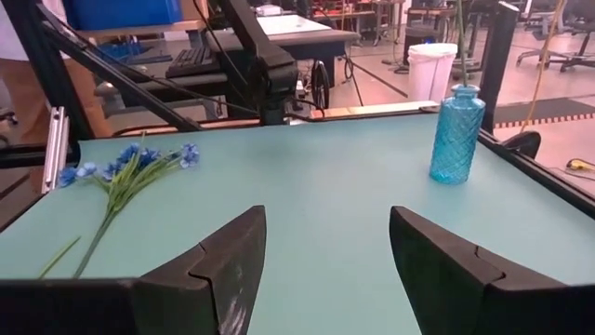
**Question:** Suppose the picture is shown in a mirror. Does the vase then appear on the left? Format: JSON
**Answer:** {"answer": "yes"}

**Question:** Want the vase farther from the image centre? Push it from which side, right or left? Format: JSON
**Answer:** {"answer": "left"}

